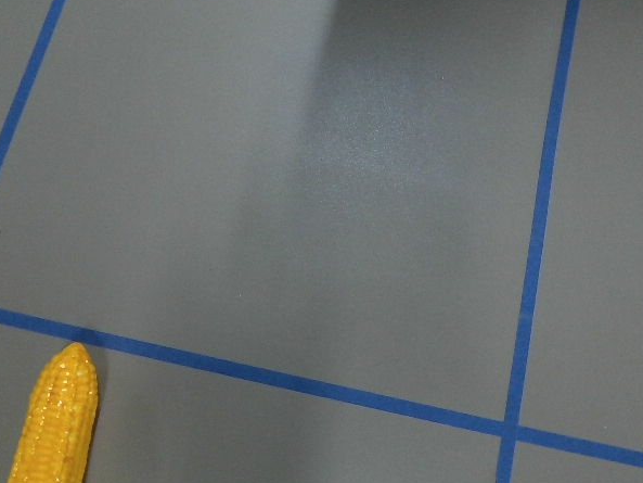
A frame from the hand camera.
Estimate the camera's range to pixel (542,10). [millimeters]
402 millimeters
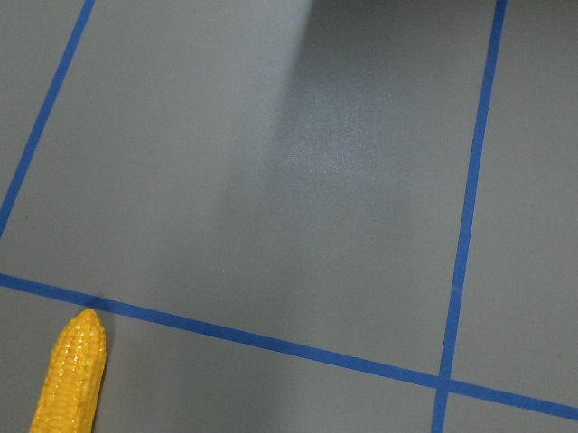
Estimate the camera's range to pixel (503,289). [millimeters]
362 millimeters
